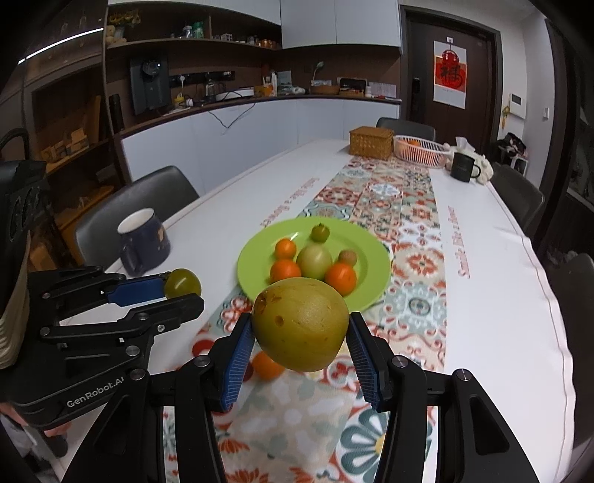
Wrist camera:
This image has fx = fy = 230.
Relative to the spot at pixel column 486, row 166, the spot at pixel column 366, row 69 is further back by 82.7 centimetres.
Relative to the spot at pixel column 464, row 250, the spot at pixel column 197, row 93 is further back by 84.8 centimetres.
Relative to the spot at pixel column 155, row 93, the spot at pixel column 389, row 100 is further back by 55.6 centimetres.
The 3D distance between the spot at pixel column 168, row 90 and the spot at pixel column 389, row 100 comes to 163.4 centimetres.
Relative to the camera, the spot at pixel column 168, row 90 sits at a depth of 96.1 centimetres.
